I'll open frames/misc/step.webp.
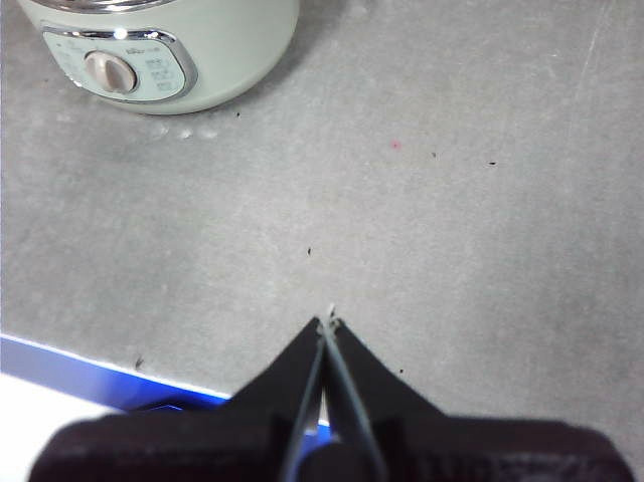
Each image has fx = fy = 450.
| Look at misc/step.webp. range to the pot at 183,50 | 0.356 m |
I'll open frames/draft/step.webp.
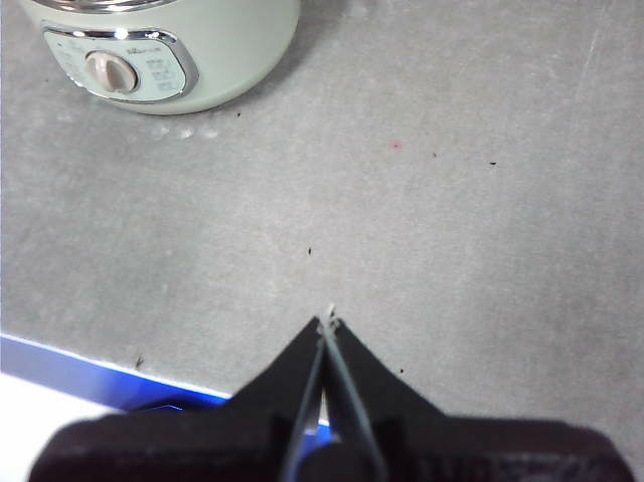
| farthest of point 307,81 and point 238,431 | Point 307,81 |
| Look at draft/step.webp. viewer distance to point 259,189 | 0.414 m |
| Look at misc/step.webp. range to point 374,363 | 0.098 m |
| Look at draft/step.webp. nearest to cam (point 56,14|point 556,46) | Point 56,14 |
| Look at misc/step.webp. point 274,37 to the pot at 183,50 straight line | 0.093 m |
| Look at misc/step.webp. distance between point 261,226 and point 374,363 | 0.313 m |
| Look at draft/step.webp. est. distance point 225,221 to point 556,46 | 0.372 m |
